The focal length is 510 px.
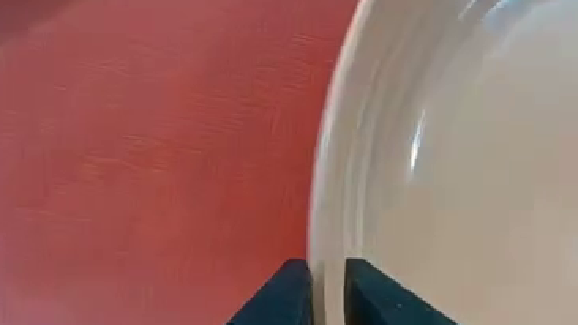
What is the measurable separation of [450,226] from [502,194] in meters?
0.020

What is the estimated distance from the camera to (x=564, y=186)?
0.160m

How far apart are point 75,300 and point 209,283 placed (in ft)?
0.124

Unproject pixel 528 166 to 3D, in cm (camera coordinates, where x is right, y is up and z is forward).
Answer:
(7.3, -0.1, 15.7)

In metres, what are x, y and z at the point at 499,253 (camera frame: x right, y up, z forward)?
(0.065, -0.028, 0.156)

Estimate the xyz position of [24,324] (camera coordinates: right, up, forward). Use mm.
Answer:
(-73, -45, 138)

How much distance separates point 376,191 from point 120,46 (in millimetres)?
82

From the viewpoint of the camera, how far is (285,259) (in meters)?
0.156

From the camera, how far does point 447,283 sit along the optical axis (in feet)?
0.498

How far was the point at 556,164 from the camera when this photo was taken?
15.9cm

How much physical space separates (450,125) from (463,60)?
1.9 centimetres

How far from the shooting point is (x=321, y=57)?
159 mm

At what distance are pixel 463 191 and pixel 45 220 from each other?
0.395ft

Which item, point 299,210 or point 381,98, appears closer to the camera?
point 381,98

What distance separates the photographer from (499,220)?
0.156 m

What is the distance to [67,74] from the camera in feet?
0.463

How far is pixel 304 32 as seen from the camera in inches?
6.23

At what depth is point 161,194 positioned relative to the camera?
0.147 metres

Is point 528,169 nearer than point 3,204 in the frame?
No

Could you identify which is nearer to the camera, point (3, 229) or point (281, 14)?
point (3, 229)
